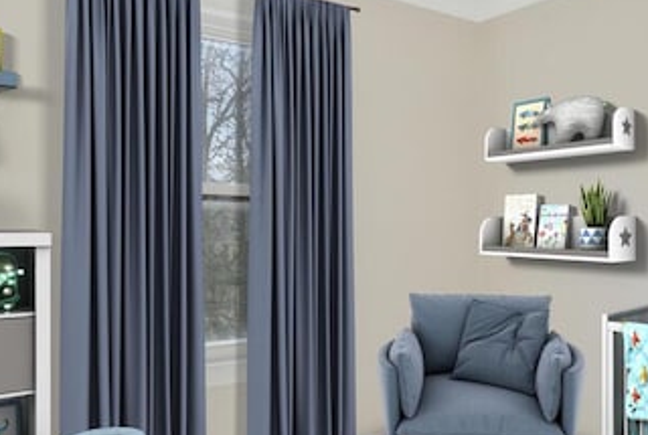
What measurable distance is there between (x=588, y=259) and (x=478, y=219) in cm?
88

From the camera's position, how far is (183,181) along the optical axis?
9.99 feet

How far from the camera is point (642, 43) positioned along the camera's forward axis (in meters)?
3.18

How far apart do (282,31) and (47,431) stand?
198 cm

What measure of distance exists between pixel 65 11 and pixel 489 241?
2.41 meters

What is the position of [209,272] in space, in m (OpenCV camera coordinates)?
(-0.53, 0.26, 3.34)

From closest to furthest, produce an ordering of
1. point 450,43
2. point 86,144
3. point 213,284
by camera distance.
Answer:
point 86,144 < point 213,284 < point 450,43

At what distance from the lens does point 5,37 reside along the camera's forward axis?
280 centimetres

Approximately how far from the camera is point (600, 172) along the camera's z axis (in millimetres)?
3386

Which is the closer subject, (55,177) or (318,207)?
(55,177)

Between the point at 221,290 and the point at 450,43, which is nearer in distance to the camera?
the point at 221,290

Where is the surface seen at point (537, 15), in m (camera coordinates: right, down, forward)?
(1.21, -1.14, 3.75)

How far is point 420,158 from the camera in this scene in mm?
3916

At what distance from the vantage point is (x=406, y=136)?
3.85m

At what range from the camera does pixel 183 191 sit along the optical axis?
3.04 meters

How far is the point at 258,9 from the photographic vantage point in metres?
3.28

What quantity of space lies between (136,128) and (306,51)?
36.8 inches

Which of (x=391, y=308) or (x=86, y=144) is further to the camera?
(x=391, y=308)

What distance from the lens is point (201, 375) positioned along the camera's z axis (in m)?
3.09

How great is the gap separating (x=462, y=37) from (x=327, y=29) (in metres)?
1.04

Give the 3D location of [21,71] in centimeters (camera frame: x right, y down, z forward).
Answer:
(-116, -57, 283)

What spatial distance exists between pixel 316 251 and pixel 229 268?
423 millimetres

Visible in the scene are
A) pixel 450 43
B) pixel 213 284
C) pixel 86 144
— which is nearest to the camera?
pixel 86 144
